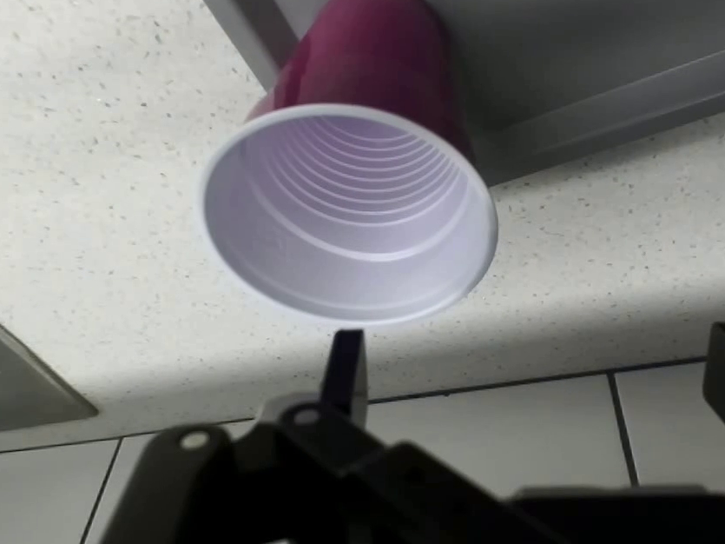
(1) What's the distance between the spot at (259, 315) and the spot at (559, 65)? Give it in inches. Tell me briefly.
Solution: Best guess: 9.8 in.
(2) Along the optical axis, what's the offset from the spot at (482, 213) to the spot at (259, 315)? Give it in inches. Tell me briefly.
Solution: Depth difference is 9.2 in.
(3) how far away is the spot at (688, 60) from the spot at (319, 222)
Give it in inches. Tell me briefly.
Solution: That's roughly 7.1 in.
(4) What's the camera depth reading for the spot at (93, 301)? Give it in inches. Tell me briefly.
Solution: Around 17.0 in.
